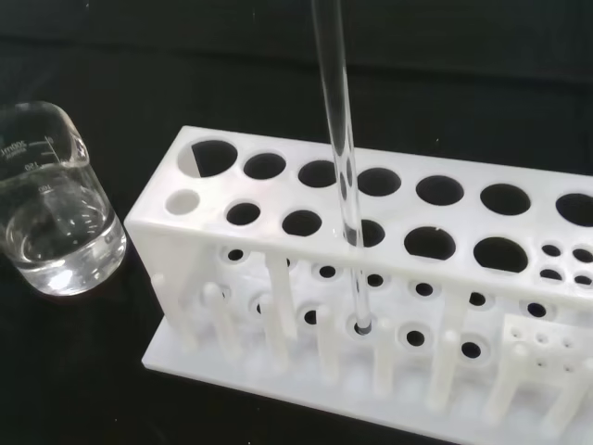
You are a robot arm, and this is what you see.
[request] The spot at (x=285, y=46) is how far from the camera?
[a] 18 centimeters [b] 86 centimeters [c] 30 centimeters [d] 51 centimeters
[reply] d
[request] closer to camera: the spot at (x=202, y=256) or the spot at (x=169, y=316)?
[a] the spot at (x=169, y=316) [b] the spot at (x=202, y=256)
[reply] a
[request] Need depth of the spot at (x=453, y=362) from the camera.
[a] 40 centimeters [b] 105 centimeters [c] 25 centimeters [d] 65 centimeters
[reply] c
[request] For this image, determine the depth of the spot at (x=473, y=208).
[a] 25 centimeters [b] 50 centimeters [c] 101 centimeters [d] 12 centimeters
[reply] a
